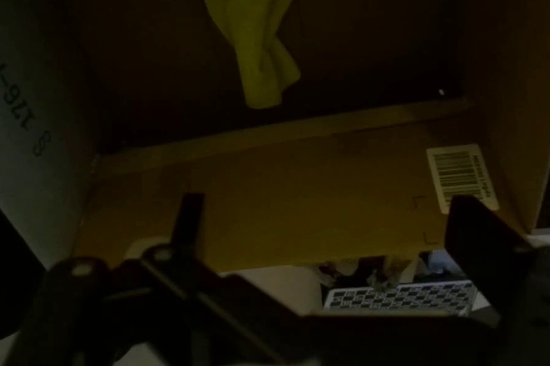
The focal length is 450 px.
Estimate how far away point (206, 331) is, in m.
0.093
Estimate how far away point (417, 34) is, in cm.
53.8
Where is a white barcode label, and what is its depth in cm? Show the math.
Location: (459, 172)
Opposite edges: (434, 186), (488, 172)
Span in pixels = √((488 - 434)² + (186 - 172)²) = 56 px
Real span ≈ 5.2 cm
Depth = focal length · real span / span in pixels = 450 · 5.2 / 56 = 41.8 cm
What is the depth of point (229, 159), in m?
0.511
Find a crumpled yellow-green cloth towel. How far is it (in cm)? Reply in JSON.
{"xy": [249, 2], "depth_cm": 47.7}
